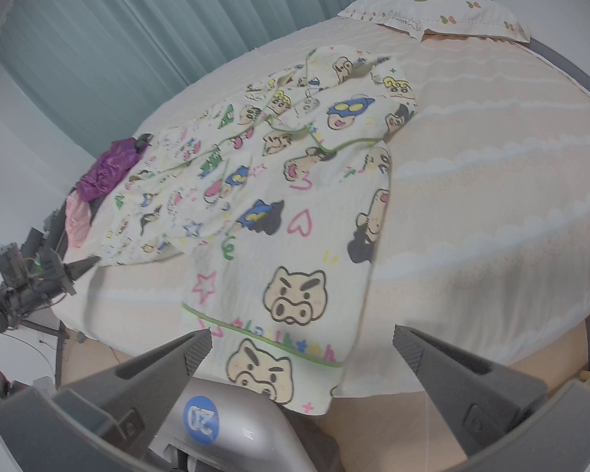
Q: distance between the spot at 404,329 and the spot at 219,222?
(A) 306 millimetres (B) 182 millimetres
B

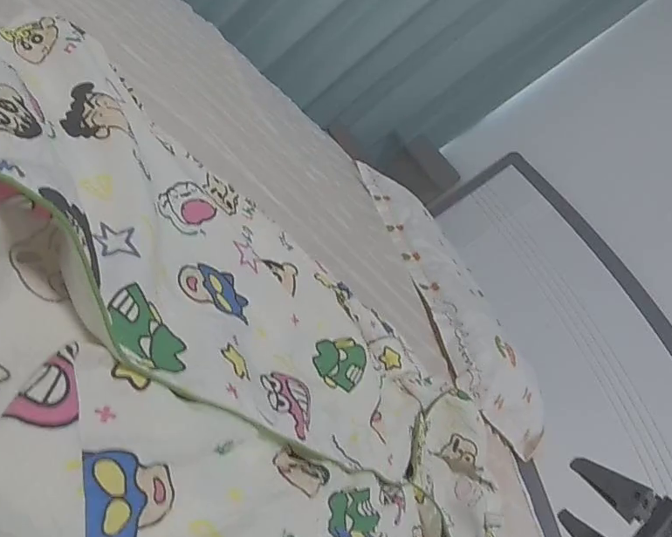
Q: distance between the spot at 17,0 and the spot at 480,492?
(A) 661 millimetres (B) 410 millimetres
A

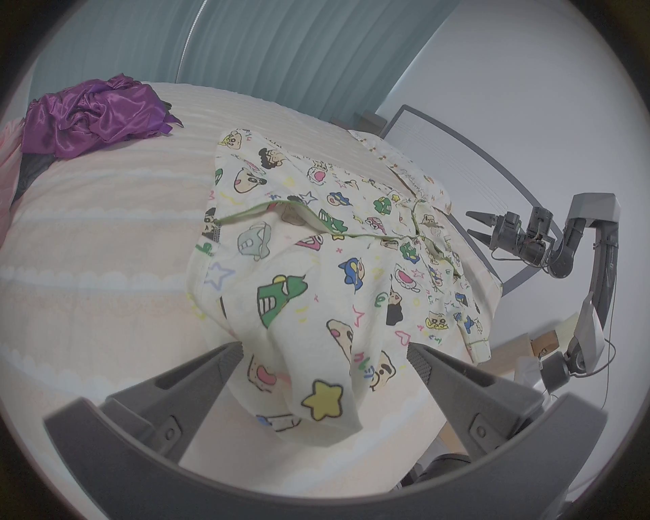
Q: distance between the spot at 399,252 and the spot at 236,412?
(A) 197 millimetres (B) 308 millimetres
B

